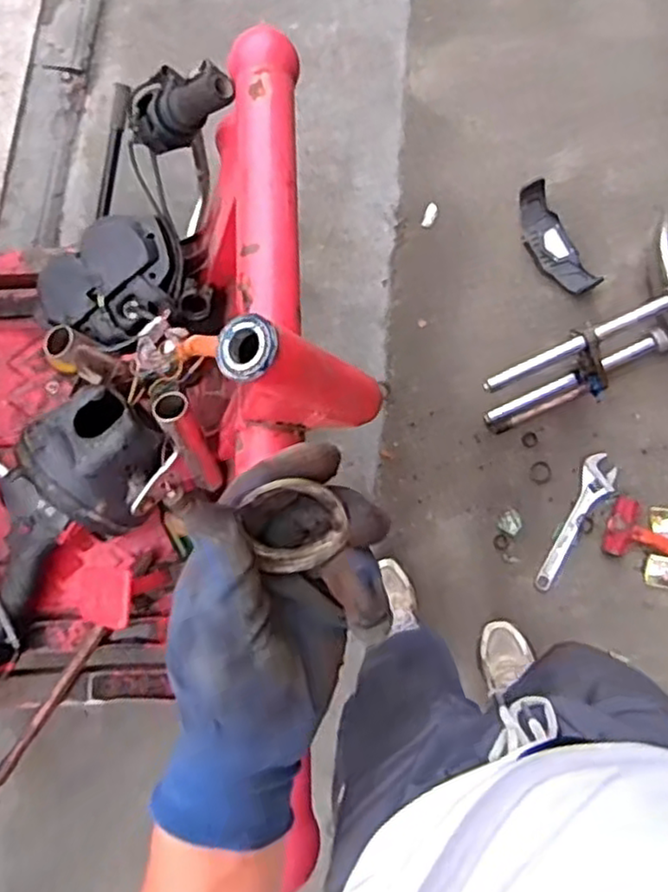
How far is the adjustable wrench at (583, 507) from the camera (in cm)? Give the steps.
Opposite edges: (604, 452), (546, 591)
Physical size across the line of sight ≈ 28.7 cm
Apparent size = √((604 − 546)² + (591 − 452)²) = 151 px
Focal length ≈ 680 px
Distance = focal length × physical size / apparent size = 680 × 28.7 / 151 = 129.2 cm
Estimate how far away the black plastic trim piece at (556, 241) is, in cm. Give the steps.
Opposite edges: (522, 187), (583, 295)
Physical size across the line of sight ≈ 25.7 cm
Apparent size = √((583 − 522)² + (295 − 187)²) = 124 px
Distance = focal length × physical size / apparent size = 680 × 25.7 / 124 = 140.9 cm
